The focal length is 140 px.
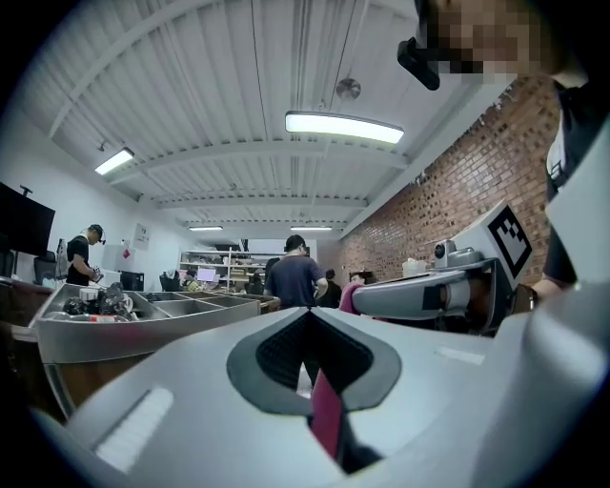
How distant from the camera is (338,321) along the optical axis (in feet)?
0.27

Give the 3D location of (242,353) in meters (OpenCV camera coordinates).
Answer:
(-0.028, 0.053, 0.051)

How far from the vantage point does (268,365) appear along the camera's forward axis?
61mm

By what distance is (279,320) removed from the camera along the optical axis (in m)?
0.08

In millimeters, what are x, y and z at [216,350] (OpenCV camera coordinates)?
(-41, 53, 50)

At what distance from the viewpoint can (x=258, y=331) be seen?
0.07 m

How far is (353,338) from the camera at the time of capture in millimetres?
63

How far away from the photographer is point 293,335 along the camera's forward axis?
0.275 ft

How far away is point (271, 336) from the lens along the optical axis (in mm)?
66

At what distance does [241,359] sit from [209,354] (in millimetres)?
16

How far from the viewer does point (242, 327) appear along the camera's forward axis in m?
0.07

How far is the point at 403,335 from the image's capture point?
5.7 cm

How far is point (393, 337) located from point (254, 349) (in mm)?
68

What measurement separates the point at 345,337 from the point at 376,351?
2.1 cm

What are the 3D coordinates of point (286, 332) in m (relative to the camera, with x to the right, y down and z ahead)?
(-0.011, 0.058, 0.078)
